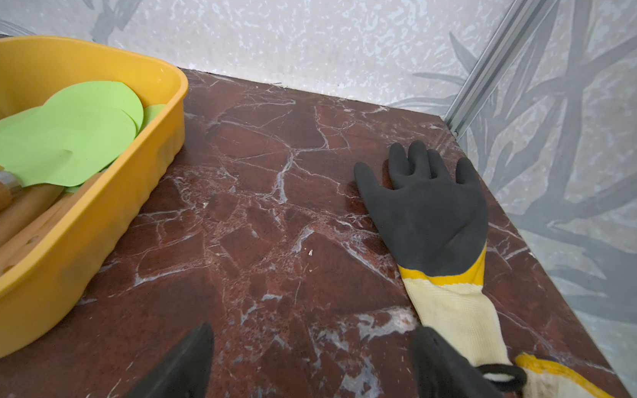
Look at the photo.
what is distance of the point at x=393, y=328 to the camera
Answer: approx. 20.1 cm
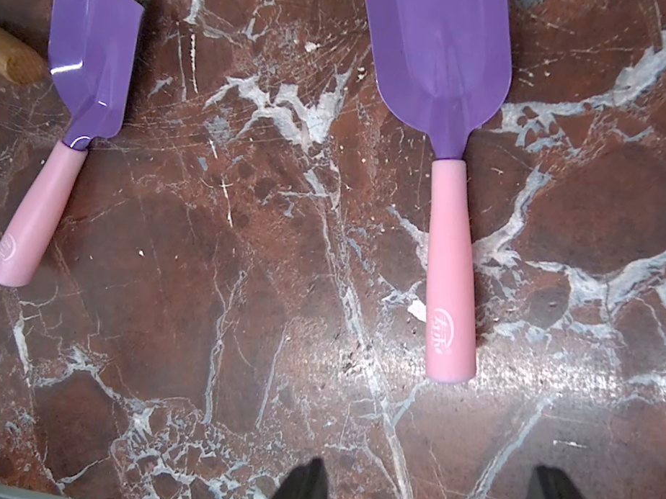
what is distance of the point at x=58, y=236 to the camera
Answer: approx. 38.7 cm
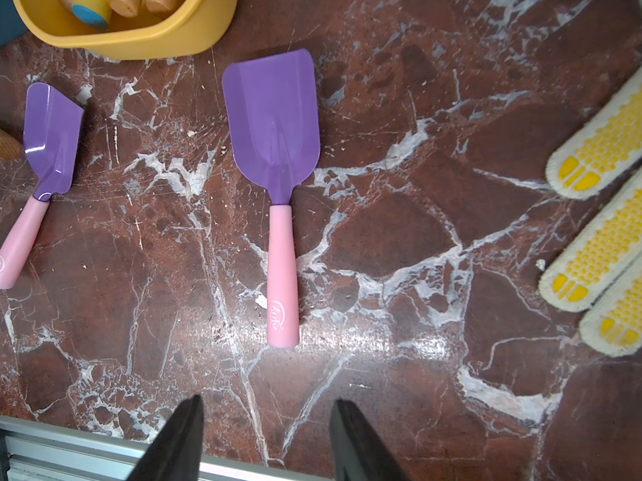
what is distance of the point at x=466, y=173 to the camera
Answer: approx. 23.5 cm
